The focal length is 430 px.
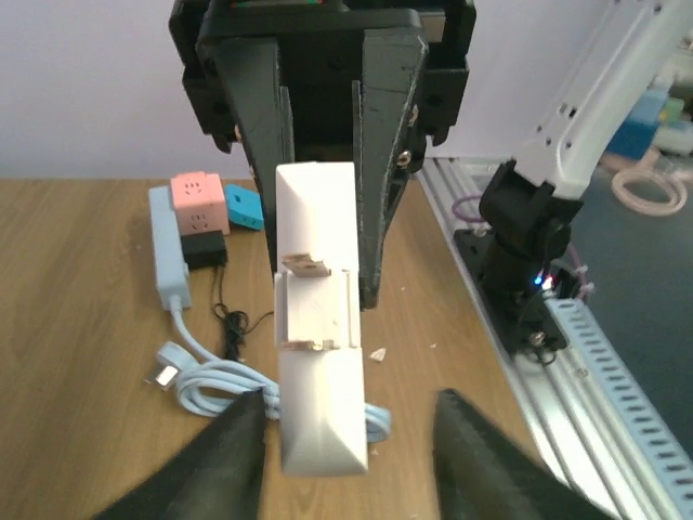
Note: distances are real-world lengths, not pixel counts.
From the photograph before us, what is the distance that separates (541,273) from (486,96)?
13.54 inches

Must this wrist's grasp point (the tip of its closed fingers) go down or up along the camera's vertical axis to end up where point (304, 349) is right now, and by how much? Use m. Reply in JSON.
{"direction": "up", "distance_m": 0.019}

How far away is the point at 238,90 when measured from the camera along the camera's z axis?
12.5cm

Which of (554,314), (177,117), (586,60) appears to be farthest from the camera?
(177,117)

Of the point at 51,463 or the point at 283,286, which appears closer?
the point at 283,286

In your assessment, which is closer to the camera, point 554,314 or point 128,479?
point 128,479

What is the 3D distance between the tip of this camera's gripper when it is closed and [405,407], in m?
0.31

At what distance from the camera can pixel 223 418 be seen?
0.251 ft

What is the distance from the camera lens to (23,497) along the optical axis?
30.6 cm

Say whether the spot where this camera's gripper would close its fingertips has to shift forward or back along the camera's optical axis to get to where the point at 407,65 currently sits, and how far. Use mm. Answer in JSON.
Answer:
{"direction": "forward", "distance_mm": 29}

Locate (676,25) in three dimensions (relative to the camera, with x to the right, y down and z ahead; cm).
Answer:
(24.5, -17.7, 31.2)

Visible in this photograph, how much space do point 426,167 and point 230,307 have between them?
0.42 m

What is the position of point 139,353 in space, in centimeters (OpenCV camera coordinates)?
(-19.7, 8.5, 40.4)

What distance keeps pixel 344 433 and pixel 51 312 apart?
46.7 cm

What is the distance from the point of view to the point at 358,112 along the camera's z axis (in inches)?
4.81

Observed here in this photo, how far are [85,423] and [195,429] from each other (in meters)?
0.09

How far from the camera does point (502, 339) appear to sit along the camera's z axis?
1.466 feet

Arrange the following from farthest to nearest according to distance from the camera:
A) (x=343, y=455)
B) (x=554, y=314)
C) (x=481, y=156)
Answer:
(x=481, y=156)
(x=554, y=314)
(x=343, y=455)

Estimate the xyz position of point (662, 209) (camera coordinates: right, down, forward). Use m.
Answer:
(0.490, -0.085, 0.650)

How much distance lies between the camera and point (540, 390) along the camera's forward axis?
0.41 meters

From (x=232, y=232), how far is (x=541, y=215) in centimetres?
36.4

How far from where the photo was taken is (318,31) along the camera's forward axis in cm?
12.9

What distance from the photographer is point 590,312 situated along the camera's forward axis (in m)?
0.49

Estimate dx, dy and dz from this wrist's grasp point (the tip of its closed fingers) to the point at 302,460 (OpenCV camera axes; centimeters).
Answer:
(-0.9, 0.2, -1.7)

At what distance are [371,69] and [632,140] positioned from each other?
2.510ft

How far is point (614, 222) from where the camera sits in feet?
2.07
